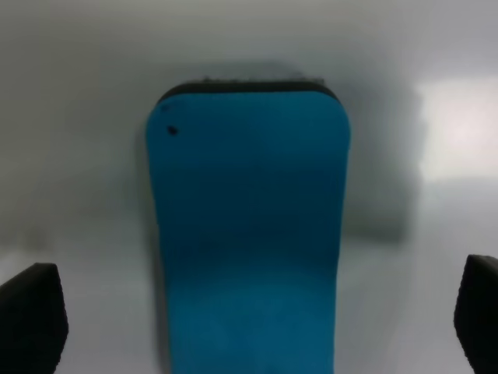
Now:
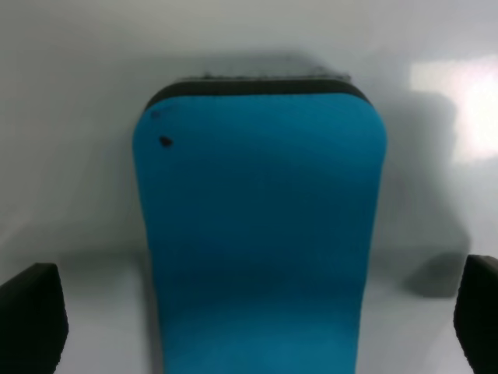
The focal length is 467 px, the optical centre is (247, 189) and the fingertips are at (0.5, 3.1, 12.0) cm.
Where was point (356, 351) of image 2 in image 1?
[334, 310]
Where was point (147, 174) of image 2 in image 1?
[158, 160]
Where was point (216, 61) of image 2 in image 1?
[215, 67]
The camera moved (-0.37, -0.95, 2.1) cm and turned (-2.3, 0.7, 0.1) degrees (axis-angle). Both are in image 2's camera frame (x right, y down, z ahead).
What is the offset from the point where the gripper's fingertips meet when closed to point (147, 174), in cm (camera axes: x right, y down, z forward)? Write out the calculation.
Match in image 1: (158, 160)
Lens distortion: small
With the camera's turn undone = (158, 160) rotated by (2.3, -0.7, -0.1) degrees = (152, 141)
Shift in y = 141 − 174 = -33 px
Pixels from centre = 141 − 189 = -48 px
Depth = (focal length × move down − pixels from centre × move ahead) ÷ shift = (467 × (-0.95) − (-48) × 2.1) ÷ (-33) = (-443.65 − (-100.8)) ÷ (-33) = -342.85 ÷ (-33) = 10.4 cm
Right of the camera = (x − centre x) × depth ÷ focal length = (147 − 247) × 10.4 ÷ 467 = -2.2 cm
Down from the camera = (y − centre y) × depth ÷ focal length = (174 − 189) × 10.4 ÷ 467 = -0.3 cm
Offset = (right, down, depth) − fingertips = (-2.2, -0.3, 10.4) − (0.5, 3.1, 12.0) = (-2.7, -3.4, -1.6) cm
Between the fingers? no
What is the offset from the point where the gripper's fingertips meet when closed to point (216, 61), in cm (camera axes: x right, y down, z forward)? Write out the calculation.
Match in image 1: (215, 67)
Lens distortion: small
With the camera's turn undone = (215, 67) rotated by (2.3, -0.7, -0.1) degrees = (209, 47)
Shift in y = 47 − 61 = -14 px
Pixels from centre = 47 − 189 = -142 px
Depth = (focal length × move down − pixels from centre × move ahead) ÷ shift = (467 × (-0.95) − (-142) × 2.1) ÷ (-14) = (-443.65 − (-298.2)) ÷ (-14) = -145.45 ÷ (-14) = 10.4 cm
Right of the camera = (x − centre x) × depth ÷ focal length = (216 − 247) × 10.4 ÷ 467 = -0.7 cm
Down from the camera = (y − centre y) × depth ÷ focal length = (61 − 189) × 10.4 ÷ 467 = -2.9 cm
Offset = (right, down, depth) − fingertips = (-0.7, -2.9, 10.4) − (0.5, 3.1, 12.0) = (-1.2, -6.0, -1.6) cm
Between the fingers? no
